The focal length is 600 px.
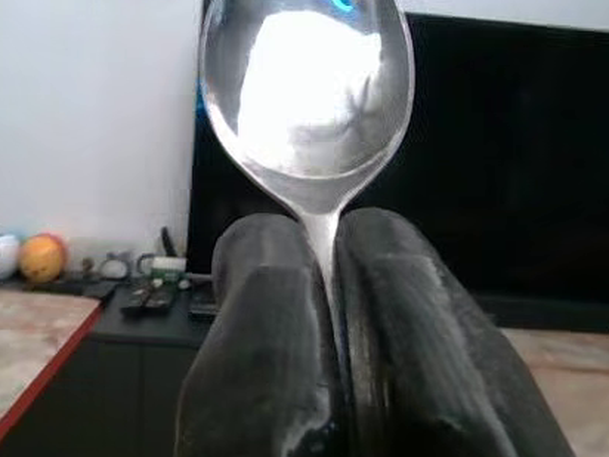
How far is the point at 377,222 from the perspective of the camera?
0.09m

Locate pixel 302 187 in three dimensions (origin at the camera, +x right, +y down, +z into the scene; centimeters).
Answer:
(-0.1, -0.7, 10.8)

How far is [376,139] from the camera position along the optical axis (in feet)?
0.38

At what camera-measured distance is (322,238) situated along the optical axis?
99 mm

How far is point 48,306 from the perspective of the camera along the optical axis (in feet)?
2.57

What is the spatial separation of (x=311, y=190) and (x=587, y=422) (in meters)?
0.58

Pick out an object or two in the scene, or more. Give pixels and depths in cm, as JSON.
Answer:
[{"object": "spoon", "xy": [305, 45], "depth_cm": 11.5}]

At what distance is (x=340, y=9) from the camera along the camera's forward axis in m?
0.12

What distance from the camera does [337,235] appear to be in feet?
0.31

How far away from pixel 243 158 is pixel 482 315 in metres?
0.05

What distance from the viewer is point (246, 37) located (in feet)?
0.37

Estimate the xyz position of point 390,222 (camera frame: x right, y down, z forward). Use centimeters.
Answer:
(1.3, -0.1, 9.2)

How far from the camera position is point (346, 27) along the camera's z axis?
11.8 centimetres

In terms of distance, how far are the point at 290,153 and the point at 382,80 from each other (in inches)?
0.92

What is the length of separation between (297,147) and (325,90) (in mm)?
12
